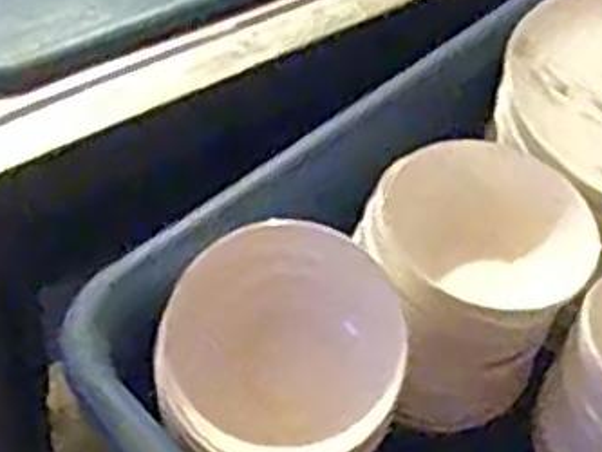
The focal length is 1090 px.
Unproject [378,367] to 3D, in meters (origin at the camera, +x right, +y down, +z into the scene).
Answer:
(0.036, 0.065, 0.521)

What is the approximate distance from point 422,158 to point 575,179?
0.290 feet

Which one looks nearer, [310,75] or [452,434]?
[452,434]

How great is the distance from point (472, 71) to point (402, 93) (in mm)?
54

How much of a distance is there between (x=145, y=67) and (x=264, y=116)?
0.304 ft

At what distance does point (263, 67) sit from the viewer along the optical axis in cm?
69.7

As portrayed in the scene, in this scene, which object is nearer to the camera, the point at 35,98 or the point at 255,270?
the point at 255,270

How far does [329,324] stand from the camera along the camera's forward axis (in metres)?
0.53

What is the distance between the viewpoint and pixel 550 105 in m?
0.65

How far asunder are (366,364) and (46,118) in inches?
10.04

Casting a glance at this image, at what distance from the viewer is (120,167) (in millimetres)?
690

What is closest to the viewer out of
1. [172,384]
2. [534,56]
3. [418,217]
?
[172,384]

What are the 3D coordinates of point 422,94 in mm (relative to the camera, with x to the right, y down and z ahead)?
(74, -81, 669)

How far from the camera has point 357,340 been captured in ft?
1.71

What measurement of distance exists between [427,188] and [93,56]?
0.782 feet

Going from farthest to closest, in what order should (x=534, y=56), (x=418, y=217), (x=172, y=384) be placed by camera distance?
(x=534, y=56) > (x=418, y=217) > (x=172, y=384)

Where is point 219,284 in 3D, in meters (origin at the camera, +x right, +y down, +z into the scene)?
(-0.039, 0.028, 0.524)

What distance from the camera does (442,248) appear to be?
0.61 metres

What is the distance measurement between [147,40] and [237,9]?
0.07 m

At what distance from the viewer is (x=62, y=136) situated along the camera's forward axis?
0.64m

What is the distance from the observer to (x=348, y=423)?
20.54 inches

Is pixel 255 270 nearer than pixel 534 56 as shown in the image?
Yes

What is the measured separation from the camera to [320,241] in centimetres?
52.8
